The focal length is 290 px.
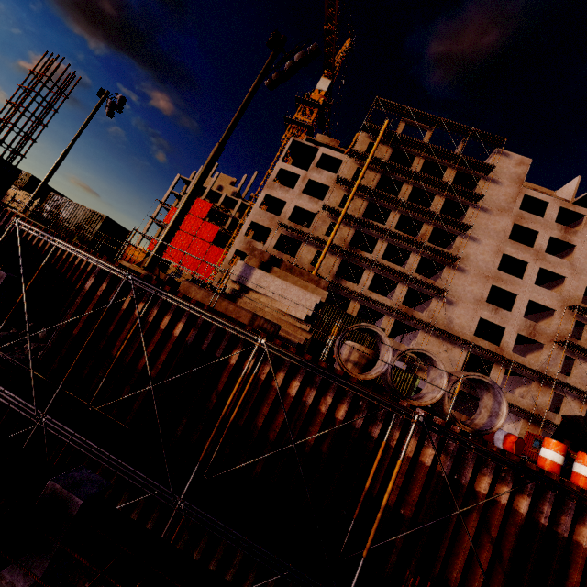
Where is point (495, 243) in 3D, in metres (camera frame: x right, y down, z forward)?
(22.91, -5.66, 33.25)

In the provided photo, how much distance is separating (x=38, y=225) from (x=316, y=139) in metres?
35.6

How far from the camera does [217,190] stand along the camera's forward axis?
6919 centimetres

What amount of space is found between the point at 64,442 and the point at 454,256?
3433cm

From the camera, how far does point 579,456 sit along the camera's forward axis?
8438mm

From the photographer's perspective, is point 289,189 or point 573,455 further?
point 289,189

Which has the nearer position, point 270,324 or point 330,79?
point 270,324

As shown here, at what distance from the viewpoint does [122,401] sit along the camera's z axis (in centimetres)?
873

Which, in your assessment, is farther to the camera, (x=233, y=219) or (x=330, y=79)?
(x=233, y=219)

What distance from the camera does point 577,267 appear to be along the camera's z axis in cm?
3203

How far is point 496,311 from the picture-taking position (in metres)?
31.6

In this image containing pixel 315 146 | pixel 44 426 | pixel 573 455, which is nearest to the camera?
pixel 44 426

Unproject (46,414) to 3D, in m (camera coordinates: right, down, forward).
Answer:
(-6.05, 2.95, 7.19)

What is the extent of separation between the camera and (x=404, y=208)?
3491cm

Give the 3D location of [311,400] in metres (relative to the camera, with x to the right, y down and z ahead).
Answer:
(0.51, 3.05, 8.37)

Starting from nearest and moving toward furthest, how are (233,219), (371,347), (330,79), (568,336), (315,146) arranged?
(371,347) < (568,336) < (315,146) < (330,79) < (233,219)

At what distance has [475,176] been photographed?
35.2 meters

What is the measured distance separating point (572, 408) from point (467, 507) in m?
32.3

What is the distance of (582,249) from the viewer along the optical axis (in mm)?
32406

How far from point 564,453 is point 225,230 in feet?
197

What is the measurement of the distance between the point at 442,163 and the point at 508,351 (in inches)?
903

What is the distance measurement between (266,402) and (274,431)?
81 cm

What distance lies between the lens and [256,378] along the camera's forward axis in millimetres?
8719
